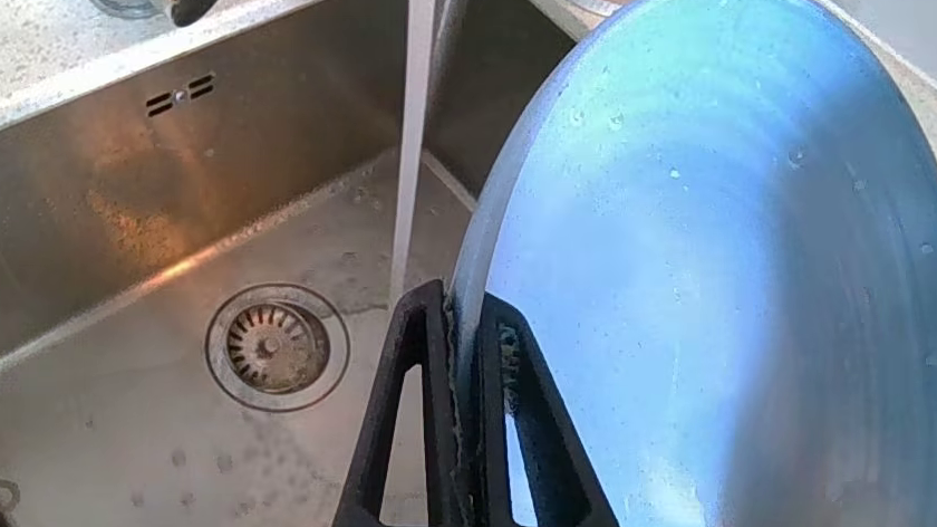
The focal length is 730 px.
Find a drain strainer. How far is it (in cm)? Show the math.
Position in the image: (276, 341)
Endpoints: (206, 347), (348, 347)
Apparent size = 348 - 206 = 142 px
Physical size ≈ 12.0 cm
Depth = focal length * physical size / apparent size = 730 * 12.0 / 142 = 61.7 cm
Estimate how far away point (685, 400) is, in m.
0.227
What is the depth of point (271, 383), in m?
0.605
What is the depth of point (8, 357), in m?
0.586
